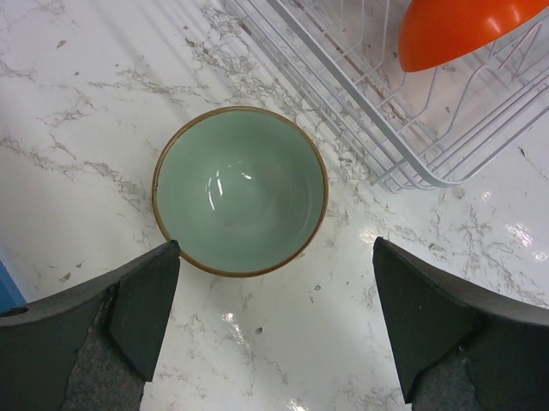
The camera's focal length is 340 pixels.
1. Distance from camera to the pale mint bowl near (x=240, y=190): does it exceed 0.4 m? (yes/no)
No.
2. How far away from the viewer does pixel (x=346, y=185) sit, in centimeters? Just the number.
31.9
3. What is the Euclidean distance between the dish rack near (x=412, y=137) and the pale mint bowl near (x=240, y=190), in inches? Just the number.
7.1
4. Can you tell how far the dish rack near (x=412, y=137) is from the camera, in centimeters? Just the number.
33.0
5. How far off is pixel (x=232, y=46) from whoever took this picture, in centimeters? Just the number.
34.2
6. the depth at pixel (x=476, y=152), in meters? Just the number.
0.328
